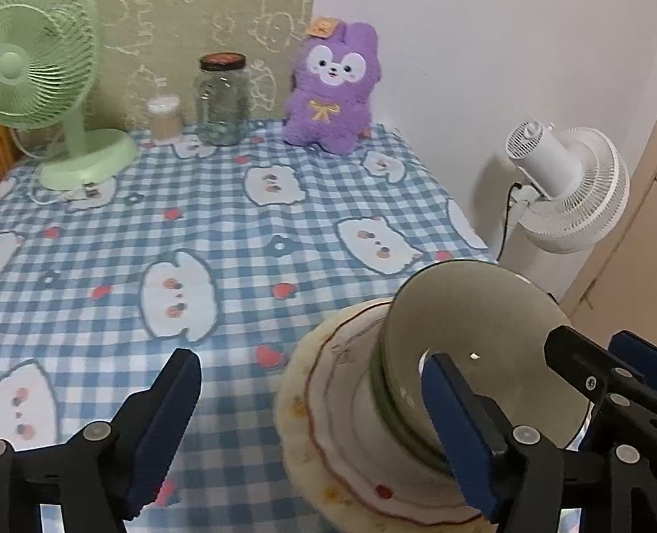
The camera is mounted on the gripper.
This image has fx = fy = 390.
Taking depth into account, the surface at (x=363, y=425) and the surface at (x=324, y=161) are 423 mm apart.
The distance of the surface at (x=446, y=195) from the surface at (x=34, y=75) is about 564 mm.
The segment joining the surface at (x=196, y=194) and the surface at (x=391, y=526) has a length of 431 mm.
The camera's distance to the surface at (x=391, y=526) comes out to 186 mm.
Of the surface at (x=363, y=425) and the surface at (x=324, y=161), nearest the camera position is the surface at (x=363, y=425).
Between the surface at (x=446, y=195) and the surface at (x=34, y=75), the one lying at greater depth is the surface at (x=446, y=195).
